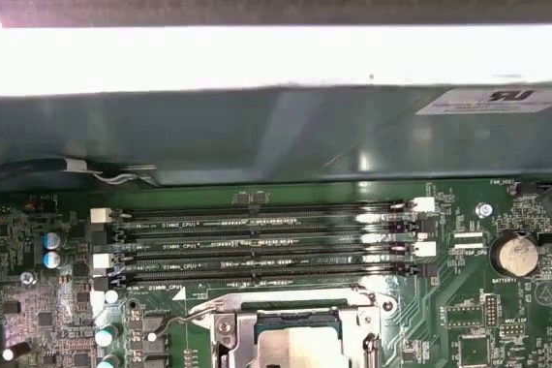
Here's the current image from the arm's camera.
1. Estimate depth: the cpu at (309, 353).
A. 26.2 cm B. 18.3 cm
B
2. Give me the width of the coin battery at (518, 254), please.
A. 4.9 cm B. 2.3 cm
B
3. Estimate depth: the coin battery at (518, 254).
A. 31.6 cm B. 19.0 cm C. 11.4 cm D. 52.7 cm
B
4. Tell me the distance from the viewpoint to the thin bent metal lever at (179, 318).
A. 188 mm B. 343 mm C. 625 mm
A
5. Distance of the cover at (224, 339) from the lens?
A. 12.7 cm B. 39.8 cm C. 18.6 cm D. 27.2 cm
C
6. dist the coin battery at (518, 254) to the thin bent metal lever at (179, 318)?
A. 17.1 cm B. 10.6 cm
A
